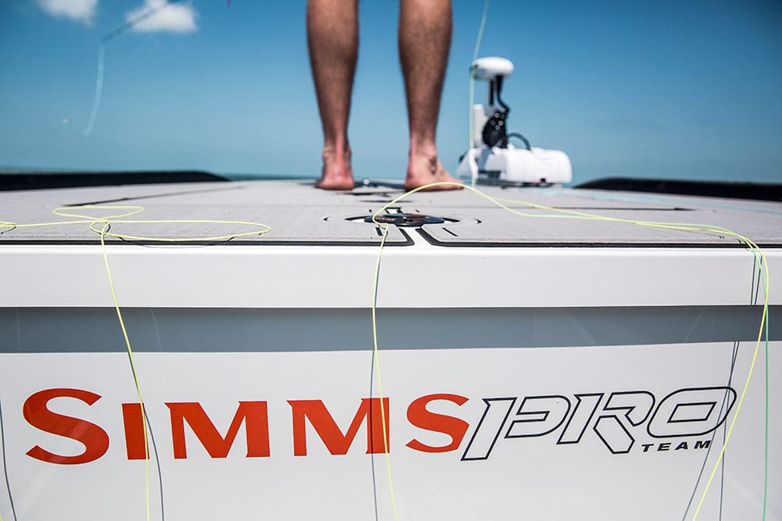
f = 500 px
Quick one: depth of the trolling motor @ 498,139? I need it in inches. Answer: 51 inches
